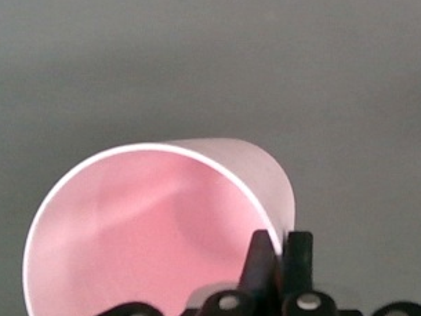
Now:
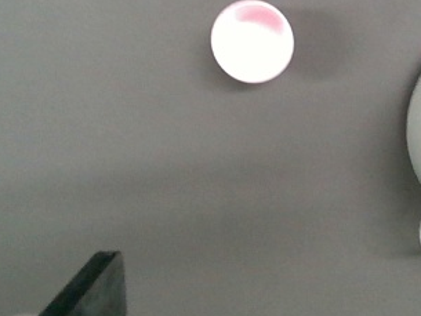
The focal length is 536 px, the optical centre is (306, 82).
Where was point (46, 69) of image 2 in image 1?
[117, 147]
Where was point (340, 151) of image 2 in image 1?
out of view
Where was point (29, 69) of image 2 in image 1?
[94, 148]
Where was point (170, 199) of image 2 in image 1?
hidden
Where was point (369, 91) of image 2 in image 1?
out of view
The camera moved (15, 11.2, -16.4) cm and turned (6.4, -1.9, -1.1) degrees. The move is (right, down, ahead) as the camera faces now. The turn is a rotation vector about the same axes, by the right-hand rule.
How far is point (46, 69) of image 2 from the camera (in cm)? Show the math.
Match in image 1: (117, 147)
Lens distortion: small
Without the rotation = (117, 147) rotated by (-6.4, 1.9, 1.1) degrees = (131, 204)
Disparity in y = 204 - 69 = 135 px
Pixels from centre = 204 - 82 = 122 px
Depth = (focal length · move down - pixels from centre · move ahead) / disparity = (536 · 11.2 - 122 · (-16.4)) / 135 = (6003.2 - (-2000.8)) / 135 = 8004 / 135 = 59.3 cm
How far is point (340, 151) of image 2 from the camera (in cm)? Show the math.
Match in image 1: out of view, so can't triangulate
Estimated depth ≈ 61.1 cm
